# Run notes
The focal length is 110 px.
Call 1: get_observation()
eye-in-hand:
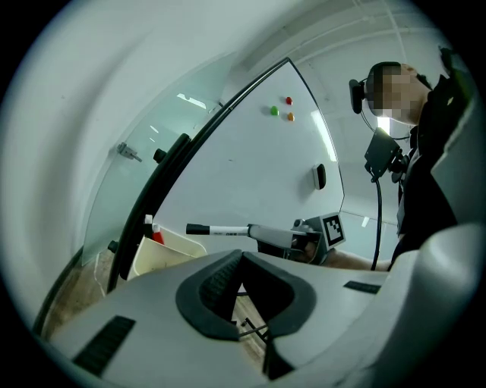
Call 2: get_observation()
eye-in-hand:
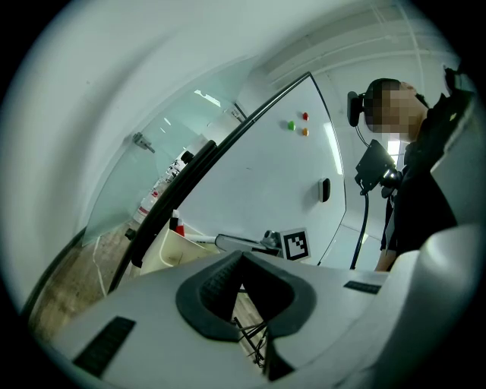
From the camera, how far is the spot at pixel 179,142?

107.8 cm

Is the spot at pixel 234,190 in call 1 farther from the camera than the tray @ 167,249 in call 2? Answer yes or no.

yes

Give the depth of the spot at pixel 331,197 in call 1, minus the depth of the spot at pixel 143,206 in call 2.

-58.2 cm

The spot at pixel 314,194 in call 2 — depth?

45.8 cm

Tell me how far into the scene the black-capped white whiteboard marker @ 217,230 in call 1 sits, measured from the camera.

18.1 cm

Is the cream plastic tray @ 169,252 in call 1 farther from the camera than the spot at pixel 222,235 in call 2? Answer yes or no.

no

